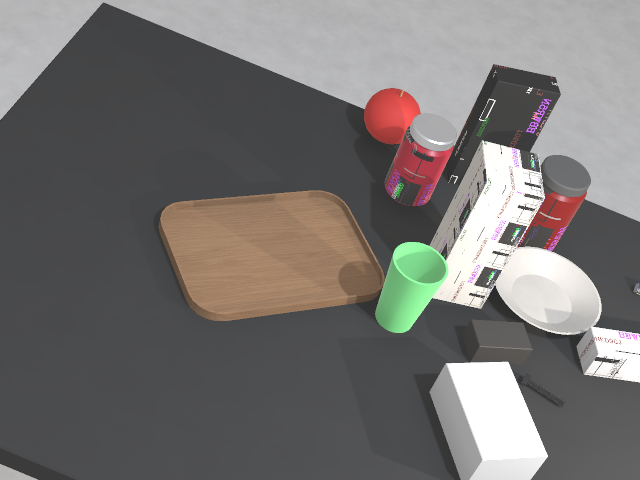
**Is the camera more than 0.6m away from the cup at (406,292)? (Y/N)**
Y

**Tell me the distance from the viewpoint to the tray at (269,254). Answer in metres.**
1.32m

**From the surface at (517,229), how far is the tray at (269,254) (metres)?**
0.29m

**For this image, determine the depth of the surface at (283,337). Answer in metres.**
1.24m

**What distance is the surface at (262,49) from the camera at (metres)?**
2.93m

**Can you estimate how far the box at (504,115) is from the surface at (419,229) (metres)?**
0.18m

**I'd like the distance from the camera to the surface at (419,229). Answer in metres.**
1.43m

